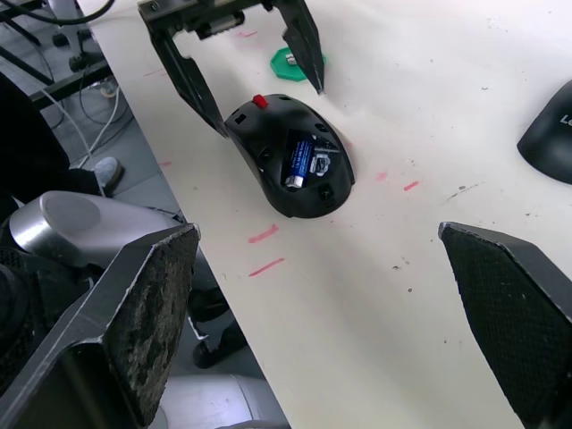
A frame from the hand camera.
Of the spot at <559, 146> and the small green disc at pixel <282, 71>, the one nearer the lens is the spot at <559, 146>.
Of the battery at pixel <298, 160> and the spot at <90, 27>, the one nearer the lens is the battery at pixel <298, 160>.
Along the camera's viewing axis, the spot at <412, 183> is 22 centimetres out.
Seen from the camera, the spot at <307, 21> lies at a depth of 23 centimetres.
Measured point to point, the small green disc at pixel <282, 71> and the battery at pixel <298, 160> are 12 centimetres apart.
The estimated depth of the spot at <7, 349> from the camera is 24 centimetres.
